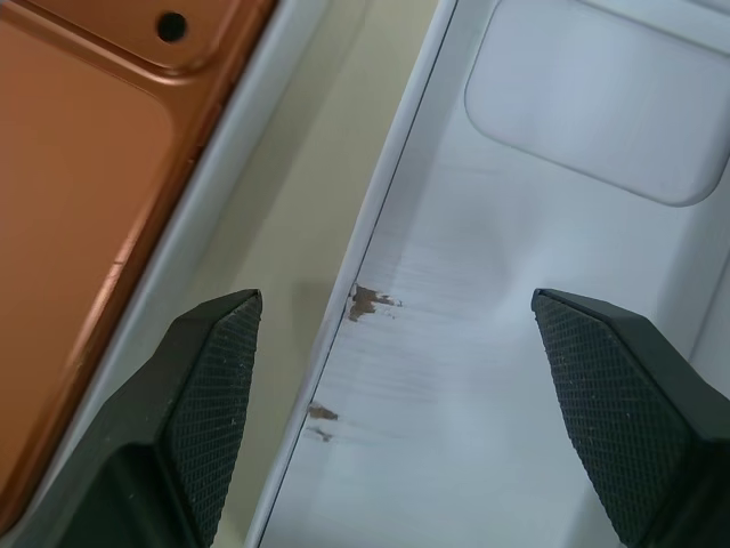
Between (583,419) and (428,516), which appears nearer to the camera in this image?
(583,419)

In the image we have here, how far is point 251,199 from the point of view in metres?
0.13

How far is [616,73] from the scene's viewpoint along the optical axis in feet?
0.41

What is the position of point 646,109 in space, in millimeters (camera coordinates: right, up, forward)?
(81, 47, 126)

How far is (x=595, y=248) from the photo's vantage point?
12.5 cm

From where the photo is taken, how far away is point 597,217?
12.5cm

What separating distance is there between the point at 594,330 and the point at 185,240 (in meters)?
0.09

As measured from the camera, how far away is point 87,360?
0.301ft

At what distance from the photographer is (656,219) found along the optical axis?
0.13 metres

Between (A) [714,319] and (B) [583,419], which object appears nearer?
(B) [583,419]

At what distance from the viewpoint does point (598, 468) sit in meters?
0.08

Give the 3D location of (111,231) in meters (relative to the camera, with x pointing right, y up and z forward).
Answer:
(-0.053, 0.009, 0.095)

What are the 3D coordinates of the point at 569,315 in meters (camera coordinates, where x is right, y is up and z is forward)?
(0.041, -0.008, 0.087)

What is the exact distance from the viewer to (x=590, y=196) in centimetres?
12.5

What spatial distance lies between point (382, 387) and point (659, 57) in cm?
12.1

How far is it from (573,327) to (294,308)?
0.229 ft

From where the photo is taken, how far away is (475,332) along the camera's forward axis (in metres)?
0.12

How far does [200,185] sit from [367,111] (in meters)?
0.05

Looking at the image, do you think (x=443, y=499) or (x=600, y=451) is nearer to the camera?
(x=600, y=451)

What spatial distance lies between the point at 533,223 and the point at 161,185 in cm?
9.5

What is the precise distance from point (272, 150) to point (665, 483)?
11.3 centimetres
